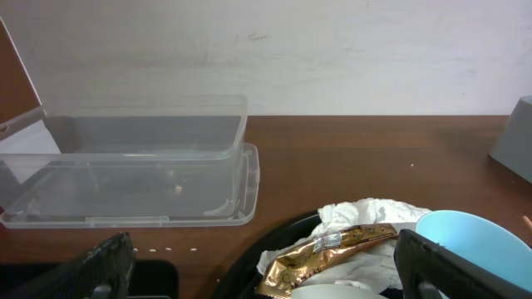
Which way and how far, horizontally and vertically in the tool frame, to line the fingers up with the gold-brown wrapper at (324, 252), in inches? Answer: It's 2.3 inches to the right and 5.2 inches down.
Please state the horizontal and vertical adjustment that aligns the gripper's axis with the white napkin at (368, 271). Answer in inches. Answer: To line the gripper up with the white napkin at (368, 271) in its own frame, it should move 3.9 inches to the right and 5.8 inches down.
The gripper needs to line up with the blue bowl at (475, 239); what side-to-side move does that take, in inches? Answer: I'd say 6.8 inches to the right.
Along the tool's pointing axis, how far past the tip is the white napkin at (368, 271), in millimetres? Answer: About 112 millimetres.
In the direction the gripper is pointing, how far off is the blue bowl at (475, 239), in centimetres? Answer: Around 9.4 centimetres to go.
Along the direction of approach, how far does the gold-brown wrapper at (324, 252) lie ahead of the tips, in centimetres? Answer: It's 12.2 centimetres.
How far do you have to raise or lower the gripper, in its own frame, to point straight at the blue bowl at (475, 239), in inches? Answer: The up/down offset of the blue bowl at (475, 239) from the tool axis, in the gripper's frame, is 3.6 inches down.
